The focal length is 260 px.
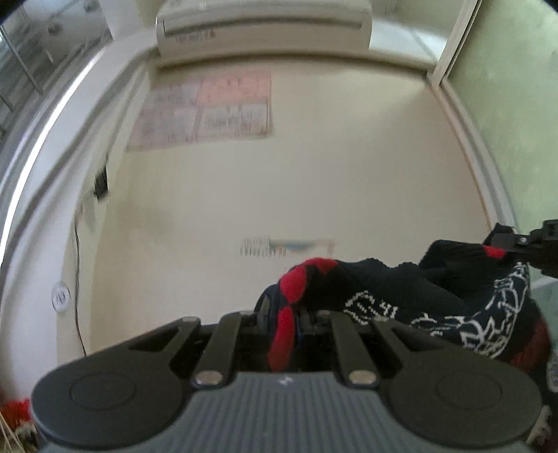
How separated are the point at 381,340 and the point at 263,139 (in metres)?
0.83

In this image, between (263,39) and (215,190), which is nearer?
(215,190)

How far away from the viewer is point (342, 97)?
89.1 centimetres

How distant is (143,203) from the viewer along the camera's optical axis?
0.76m

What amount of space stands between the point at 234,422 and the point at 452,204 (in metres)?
0.89

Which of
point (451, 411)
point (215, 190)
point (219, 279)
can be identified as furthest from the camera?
point (215, 190)

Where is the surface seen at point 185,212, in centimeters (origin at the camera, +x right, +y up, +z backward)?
(-29.6, 8.5, -74.0)

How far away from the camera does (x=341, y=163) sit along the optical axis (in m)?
0.78

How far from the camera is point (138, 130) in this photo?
0.88 meters

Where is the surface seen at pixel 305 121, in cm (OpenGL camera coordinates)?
(7.2, 41.5, -84.5)

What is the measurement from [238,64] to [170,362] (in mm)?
1266

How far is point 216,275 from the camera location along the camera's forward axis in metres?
0.68

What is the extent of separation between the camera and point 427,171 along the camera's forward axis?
76.5cm

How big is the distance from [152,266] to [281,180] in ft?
1.50

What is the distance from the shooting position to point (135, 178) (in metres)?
0.79

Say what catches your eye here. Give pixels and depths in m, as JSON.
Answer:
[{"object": "air conditioner", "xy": [262, 27], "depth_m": 0.835}, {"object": "calendar poster", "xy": [206, 108], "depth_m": 0.892}]

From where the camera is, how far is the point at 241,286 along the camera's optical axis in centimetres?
66.7

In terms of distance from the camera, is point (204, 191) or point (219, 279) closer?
point (219, 279)
